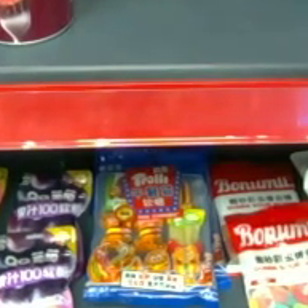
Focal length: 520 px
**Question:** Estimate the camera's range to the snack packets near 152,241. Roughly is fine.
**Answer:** roughly 68 centimeters

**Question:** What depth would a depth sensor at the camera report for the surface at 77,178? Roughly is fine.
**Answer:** roughly 76 centimeters

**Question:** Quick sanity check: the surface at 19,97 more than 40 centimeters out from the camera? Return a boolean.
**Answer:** false

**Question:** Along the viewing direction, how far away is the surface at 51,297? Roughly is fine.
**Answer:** roughly 64 centimeters

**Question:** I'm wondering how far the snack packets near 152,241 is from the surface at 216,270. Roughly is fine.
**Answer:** roughly 9 centimeters

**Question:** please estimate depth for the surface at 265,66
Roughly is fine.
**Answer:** roughly 31 centimeters

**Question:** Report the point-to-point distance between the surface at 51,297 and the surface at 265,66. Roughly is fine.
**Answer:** roughly 44 centimeters

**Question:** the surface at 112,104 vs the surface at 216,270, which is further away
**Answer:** the surface at 216,270

